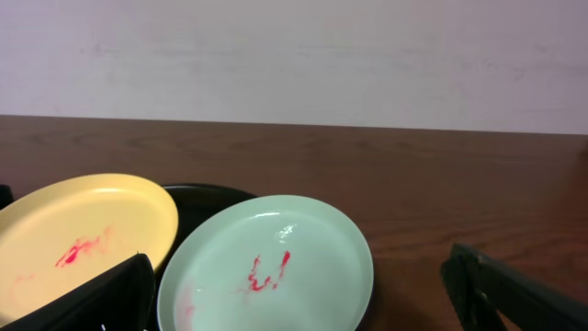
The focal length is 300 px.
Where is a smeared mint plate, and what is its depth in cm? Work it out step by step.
Position in the image: (275, 267)
Edge pixels: (169, 263), (372, 263)
Apparent size = 372 - 169 = 203 px
True size: about 18.2 cm
Distance from the camera = focal length * true size / apparent size = 300 * 18.2 / 203 = 26.9 cm
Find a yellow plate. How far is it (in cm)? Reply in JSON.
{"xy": [83, 229], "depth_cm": 31.4}
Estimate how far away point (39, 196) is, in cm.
32.2
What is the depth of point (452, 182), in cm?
44.3
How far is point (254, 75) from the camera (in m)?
0.567
